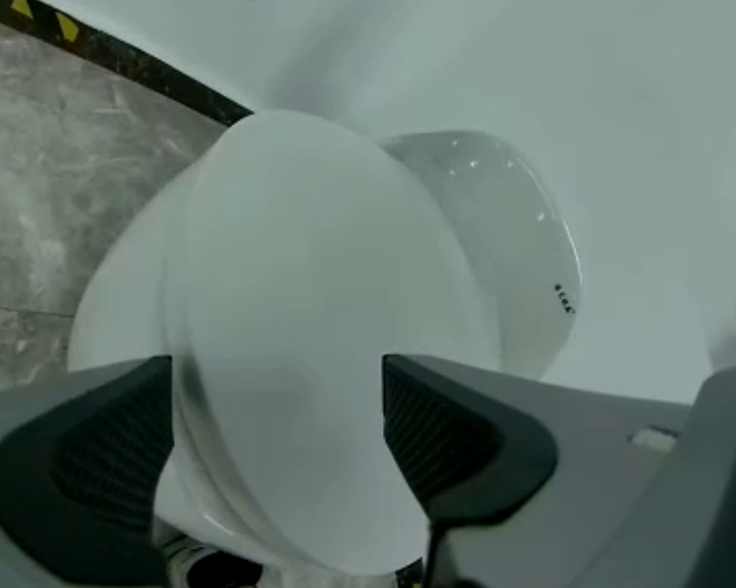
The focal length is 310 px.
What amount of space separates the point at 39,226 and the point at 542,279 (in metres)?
0.806

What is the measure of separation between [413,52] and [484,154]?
608 mm

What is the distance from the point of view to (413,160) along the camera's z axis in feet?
1.484

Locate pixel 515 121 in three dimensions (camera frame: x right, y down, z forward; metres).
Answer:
(0.428, -0.440, 0.755)

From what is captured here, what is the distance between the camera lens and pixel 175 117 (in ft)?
2.011

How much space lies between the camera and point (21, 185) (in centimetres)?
27.8

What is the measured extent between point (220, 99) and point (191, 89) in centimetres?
9.3

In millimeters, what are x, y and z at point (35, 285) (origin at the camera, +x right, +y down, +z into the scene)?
(-472, 22, 296)

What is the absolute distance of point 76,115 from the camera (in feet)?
1.215

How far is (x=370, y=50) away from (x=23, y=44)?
915 mm

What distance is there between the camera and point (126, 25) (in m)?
0.374

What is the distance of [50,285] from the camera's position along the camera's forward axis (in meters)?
0.316

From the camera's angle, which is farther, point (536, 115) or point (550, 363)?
point (536, 115)

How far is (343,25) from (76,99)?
697 millimetres

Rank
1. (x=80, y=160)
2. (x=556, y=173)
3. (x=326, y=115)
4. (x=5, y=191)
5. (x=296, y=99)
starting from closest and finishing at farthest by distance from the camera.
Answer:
1. (x=5, y=191)
2. (x=80, y=160)
3. (x=556, y=173)
4. (x=296, y=99)
5. (x=326, y=115)

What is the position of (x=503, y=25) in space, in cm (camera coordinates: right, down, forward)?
(49.3, -80.7, 75.3)

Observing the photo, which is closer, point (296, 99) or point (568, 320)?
point (568, 320)

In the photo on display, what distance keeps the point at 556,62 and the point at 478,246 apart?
658mm

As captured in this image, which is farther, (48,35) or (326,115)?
(326,115)

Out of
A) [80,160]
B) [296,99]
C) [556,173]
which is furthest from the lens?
[296,99]

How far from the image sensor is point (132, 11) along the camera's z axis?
13.86 inches

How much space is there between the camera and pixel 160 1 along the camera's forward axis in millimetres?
365

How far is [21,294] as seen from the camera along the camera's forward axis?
0.276 m
